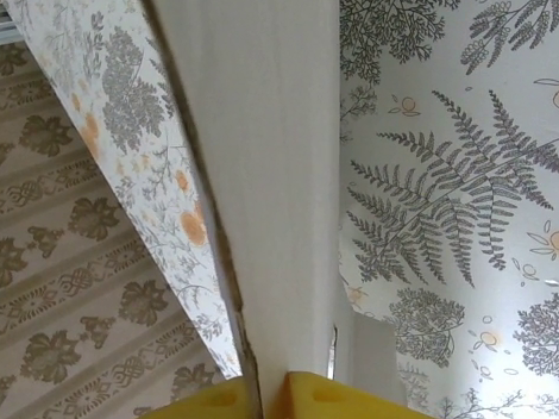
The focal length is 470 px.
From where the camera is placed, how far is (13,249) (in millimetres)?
599

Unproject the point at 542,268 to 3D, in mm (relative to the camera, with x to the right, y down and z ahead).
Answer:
(131, 29, 231)

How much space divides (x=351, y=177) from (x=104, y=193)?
1.615 feet

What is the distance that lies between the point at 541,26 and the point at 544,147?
0.167 feet

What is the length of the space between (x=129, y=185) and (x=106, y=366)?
0.25 meters

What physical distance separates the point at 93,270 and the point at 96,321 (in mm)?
71

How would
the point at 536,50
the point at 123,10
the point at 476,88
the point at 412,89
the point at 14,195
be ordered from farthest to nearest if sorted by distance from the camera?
the point at 14,195 → the point at 123,10 → the point at 412,89 → the point at 476,88 → the point at 536,50

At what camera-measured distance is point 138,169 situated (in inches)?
20.55

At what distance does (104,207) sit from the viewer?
2.220 ft

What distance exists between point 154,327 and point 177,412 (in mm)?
617

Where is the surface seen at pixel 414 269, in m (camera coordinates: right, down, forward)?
(0.084, 0.038, 0.291)

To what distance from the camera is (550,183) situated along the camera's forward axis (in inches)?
8.38

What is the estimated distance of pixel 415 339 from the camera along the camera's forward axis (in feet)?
1.04

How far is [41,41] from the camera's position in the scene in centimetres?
57.7

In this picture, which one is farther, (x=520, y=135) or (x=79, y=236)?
(x=79, y=236)

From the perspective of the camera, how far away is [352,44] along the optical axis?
257 mm

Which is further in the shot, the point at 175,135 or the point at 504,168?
the point at 175,135

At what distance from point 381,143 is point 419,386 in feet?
0.59

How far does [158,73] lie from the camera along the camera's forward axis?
41.1 centimetres

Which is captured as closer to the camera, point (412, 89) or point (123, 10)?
point (412, 89)

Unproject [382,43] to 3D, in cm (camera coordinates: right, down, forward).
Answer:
(5.3, -8.6, 24.4)

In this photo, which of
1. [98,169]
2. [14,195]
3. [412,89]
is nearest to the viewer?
[412,89]

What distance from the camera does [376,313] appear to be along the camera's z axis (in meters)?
0.33
